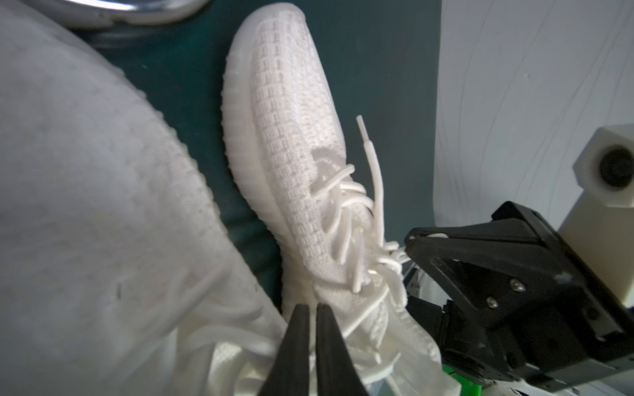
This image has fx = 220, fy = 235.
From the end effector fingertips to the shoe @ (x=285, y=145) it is 73 mm.
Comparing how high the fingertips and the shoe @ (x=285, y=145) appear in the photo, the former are lower.
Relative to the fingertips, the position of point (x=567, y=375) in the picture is lower.
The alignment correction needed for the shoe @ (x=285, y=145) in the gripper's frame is 14 mm to the left and 59 mm up.
